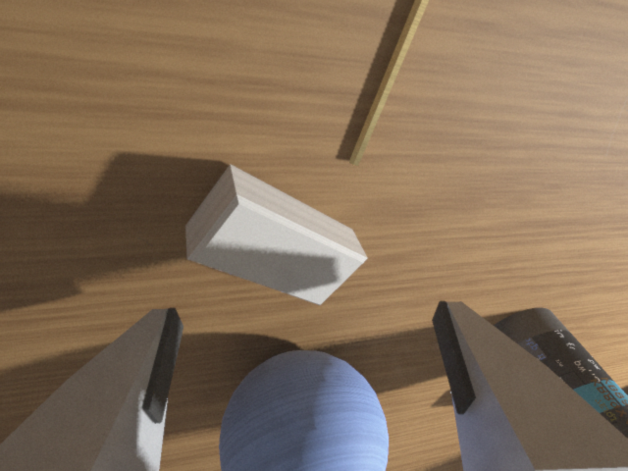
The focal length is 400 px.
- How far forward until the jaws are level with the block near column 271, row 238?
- Around 8mm to go.
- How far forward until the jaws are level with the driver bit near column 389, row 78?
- Around 34mm to go.
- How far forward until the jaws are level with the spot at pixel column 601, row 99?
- Around 54mm to go.
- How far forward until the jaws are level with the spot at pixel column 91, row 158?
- Around 18mm to go.
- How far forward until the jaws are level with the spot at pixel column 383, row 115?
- Around 36mm to go.
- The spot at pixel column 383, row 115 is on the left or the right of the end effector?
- My answer: right.
